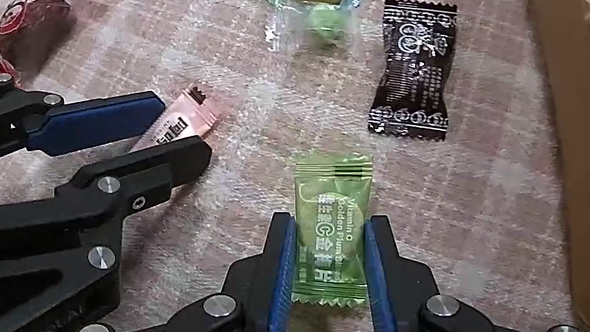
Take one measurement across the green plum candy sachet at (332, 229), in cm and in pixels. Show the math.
Real size ~ 4.8 cm
Edge pixels: (331, 304), (334, 154)
Size in pixels = sqrt((334 - 331)**2 + (304 - 154)**2) = 150 px
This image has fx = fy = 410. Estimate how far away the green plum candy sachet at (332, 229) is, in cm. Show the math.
Distance from the camera = focal length * real size / size in pixels = 410 * 4.8 / 150 = 13.1 cm
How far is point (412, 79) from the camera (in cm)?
14.1
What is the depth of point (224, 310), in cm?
7.7
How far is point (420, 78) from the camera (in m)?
0.141
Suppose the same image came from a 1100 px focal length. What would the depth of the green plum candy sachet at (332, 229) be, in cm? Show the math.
Distance from the camera = focal length * real size / size in pixels = 1100 * 4.8 / 150 = 35.2 cm
